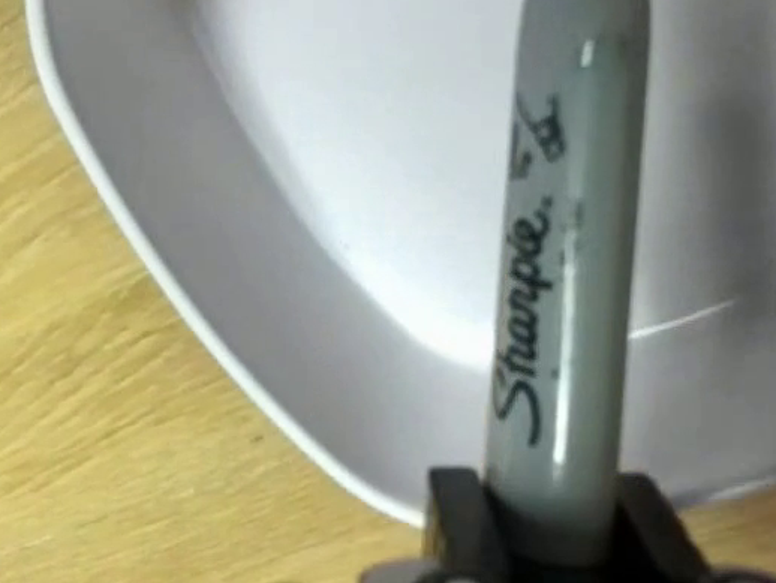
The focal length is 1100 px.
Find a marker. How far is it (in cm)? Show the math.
Location: (570, 224)
Endpoints: (501, 234), (633, 244)
Apparent size = sqrt((633 - 501)**2 + (244 - 234)**2) = 132 px
Physical size ~ 1.8 cm
Distance = focal length * physical size / apparent size = 1100 * 1.8 / 132 = 15.0 cm
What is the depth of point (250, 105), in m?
0.269
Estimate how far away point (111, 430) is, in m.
0.340
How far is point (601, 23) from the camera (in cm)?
14.4
